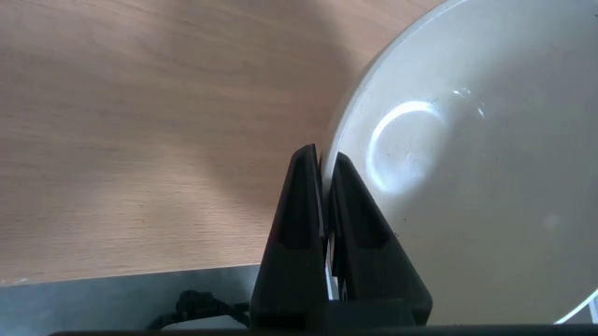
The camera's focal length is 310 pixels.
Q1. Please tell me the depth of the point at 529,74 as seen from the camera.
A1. 14.6 cm

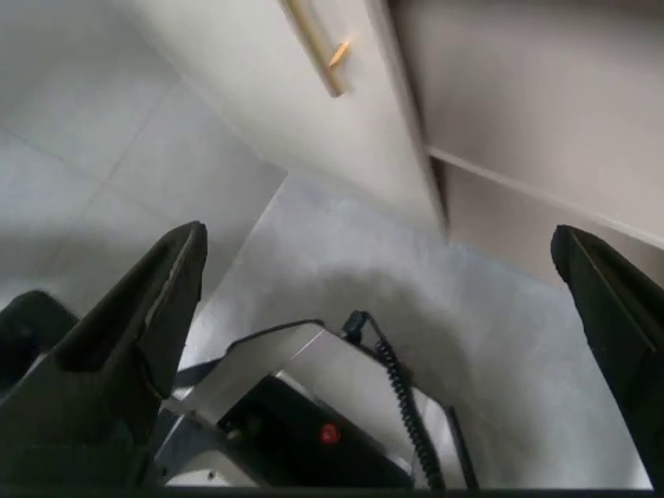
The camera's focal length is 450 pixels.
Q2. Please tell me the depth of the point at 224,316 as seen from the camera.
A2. 105.7 cm

